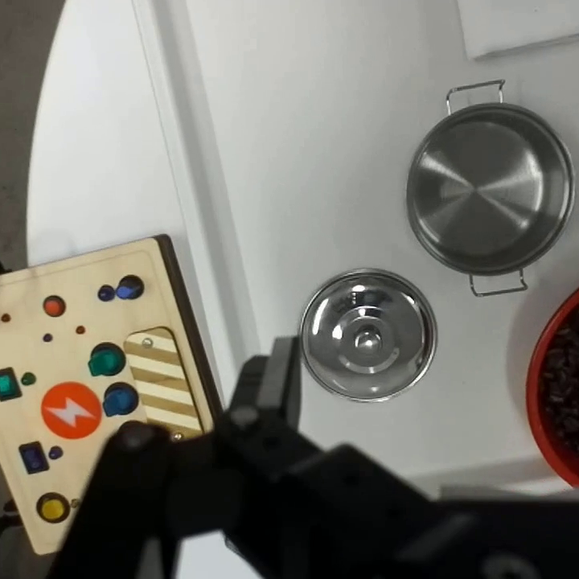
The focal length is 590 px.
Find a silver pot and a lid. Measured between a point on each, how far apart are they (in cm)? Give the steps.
Silver pot: pixel (491, 178), depth ≈ 37.3 cm
Lid: pixel (369, 322), depth ≈ 39.7 cm
Gap in the image plane ≈ 12.0 cm
Depth gap = 39.7 − 37.3 = 2.4 cm
Total distance = √(gap in the image plane² + depth gap²) = √(12.0² + 2.4²) = 12.2 cm
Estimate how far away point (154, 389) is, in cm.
38.4
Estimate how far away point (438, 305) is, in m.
0.398
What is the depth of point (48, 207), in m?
0.393
